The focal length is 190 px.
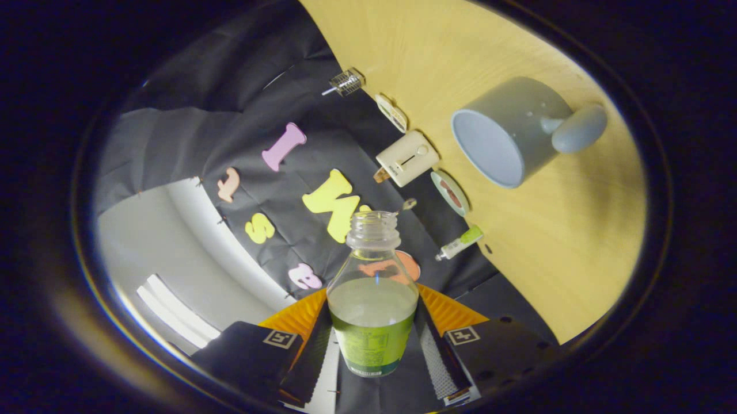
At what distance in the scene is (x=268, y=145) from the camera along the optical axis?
852mm

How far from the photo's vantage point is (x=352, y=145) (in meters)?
0.80

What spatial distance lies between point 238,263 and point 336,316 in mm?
1507

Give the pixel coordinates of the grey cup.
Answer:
[512,134]

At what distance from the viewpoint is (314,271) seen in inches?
40.59

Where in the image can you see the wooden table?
(575, 242)

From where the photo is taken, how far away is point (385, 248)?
10.7 centimetres

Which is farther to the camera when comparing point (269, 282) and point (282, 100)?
point (269, 282)

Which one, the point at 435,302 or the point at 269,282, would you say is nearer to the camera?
the point at 435,302

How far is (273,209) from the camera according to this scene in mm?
941

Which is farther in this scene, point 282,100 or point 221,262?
point 221,262

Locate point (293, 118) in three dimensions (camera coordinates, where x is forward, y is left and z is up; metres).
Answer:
(0.776, 0.414, 0.545)

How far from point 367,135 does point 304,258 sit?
32.69 inches

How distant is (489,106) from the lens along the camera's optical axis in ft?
0.22

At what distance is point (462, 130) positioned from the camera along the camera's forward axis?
98 millimetres

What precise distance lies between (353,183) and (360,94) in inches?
19.72

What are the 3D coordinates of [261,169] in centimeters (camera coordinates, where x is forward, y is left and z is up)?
(90.7, 65.3, 27.7)

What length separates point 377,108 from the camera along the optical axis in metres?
0.71

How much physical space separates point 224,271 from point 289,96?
1460 millimetres

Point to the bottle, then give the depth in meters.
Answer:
(373,299), 0.097 meters
